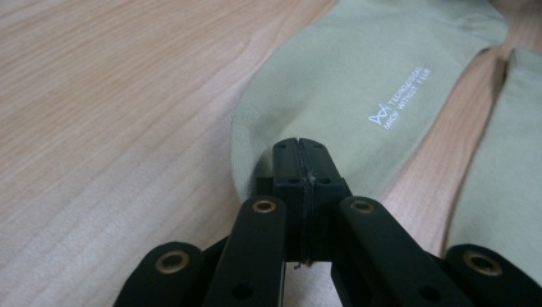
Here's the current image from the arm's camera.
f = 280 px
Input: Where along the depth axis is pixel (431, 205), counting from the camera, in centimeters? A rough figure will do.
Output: around 12 centimeters
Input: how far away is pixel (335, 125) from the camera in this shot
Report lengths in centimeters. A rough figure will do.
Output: around 11 centimeters
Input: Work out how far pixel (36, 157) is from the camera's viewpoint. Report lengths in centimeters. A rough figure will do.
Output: around 10 centimeters
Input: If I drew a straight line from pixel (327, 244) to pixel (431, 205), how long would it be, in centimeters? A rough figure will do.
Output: around 7 centimeters
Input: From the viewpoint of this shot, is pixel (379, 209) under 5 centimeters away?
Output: no
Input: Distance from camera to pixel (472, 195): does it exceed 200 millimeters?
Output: no
